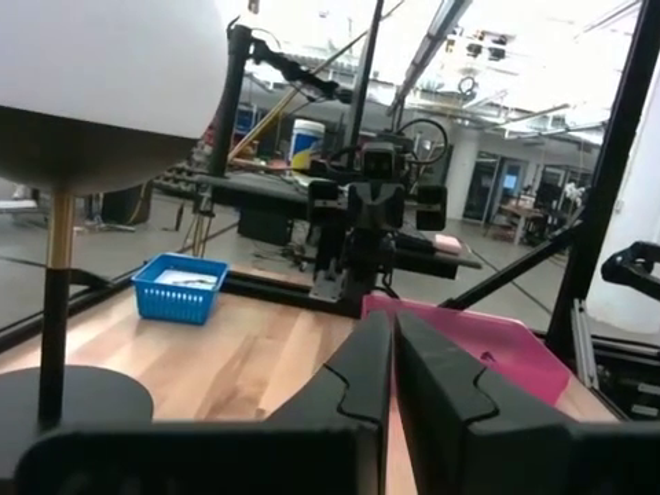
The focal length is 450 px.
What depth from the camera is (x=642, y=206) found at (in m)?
3.185

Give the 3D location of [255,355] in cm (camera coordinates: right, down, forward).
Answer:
(-9.5, 13.7, 57.0)

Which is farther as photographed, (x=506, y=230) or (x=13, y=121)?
(x=506, y=230)

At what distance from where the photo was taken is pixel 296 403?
0.205 feet

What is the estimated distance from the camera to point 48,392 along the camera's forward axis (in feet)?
1.104

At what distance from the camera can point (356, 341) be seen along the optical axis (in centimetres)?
8.6

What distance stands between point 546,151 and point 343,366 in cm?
494.5

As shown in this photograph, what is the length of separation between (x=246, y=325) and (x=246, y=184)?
24.29 inches

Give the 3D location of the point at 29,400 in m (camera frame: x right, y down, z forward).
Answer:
(-0.231, 0.118, 0.349)

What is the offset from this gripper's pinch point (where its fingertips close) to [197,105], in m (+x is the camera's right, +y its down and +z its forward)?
(-0.104, -0.115, 0.194)

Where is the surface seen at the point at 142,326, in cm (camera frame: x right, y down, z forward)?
(-24.7, 10.4, 59.7)

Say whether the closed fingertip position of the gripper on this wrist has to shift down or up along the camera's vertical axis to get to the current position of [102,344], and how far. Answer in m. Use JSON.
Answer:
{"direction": "down", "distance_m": 0.095}

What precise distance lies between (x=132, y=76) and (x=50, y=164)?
7.1 cm

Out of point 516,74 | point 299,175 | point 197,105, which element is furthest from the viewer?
point 516,74

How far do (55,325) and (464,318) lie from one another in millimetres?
523

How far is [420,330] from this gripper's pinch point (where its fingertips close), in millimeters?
18

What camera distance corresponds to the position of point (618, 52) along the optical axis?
3982 mm

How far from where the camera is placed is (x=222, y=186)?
1185 millimetres

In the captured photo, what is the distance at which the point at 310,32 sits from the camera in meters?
4.415

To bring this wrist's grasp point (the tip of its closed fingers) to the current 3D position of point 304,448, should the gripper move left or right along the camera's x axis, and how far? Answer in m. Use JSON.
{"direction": "left", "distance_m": 0.018}

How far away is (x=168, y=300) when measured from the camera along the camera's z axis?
0.617m

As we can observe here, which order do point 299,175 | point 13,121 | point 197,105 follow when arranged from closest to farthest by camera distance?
point 13,121 < point 197,105 < point 299,175

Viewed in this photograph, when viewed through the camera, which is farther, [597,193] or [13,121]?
[597,193]

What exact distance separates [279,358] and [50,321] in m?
0.292

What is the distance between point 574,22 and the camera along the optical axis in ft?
13.050

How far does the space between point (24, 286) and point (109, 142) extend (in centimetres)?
239.8

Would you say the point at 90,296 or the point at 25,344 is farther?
the point at 90,296
